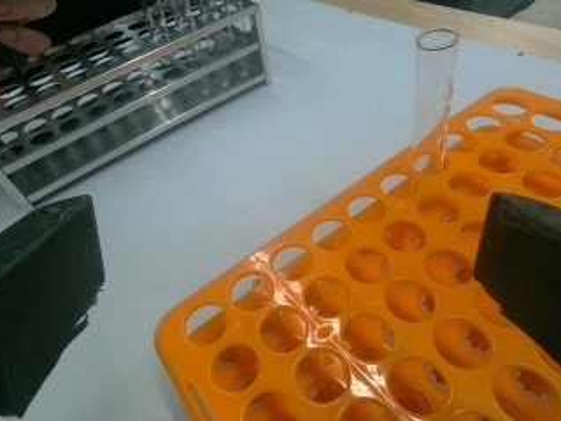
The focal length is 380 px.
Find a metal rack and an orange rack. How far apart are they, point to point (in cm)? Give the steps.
Metal rack: at (14, 121), depth ≈ 25.9 cm
Orange rack: at (347, 328), depth ≈ 14.4 cm
Offset in the image plane ≈ 22.7 cm
Depth offset = 25.9 - 14.4 = 11.5 cm
Straight-line distance = √(offset in the image plane² + depth offset²) = √(22.7² + 11.5²) = 25.4 cm
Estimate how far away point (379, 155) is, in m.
0.28
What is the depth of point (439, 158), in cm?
18.3
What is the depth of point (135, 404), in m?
0.19
